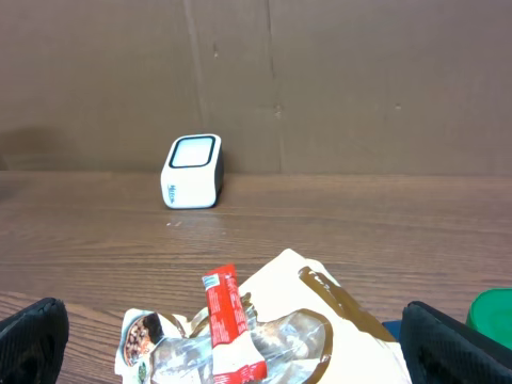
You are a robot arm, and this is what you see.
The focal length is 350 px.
(1) camera image wise should i go up or down to be aiming at the red packet
Solution: Judging by the wrist camera, the tool tip reaches alignment with the red packet by moving down.
(2) How far are you from the white barcode label? Measure from the fingertips.
Solution: Right now, the white barcode label is 233 millimetres from the gripper tips.
(3) Advance the TCP 60 millimetres along its approach direction: would it remain short of the red packet?
Solution: Yes
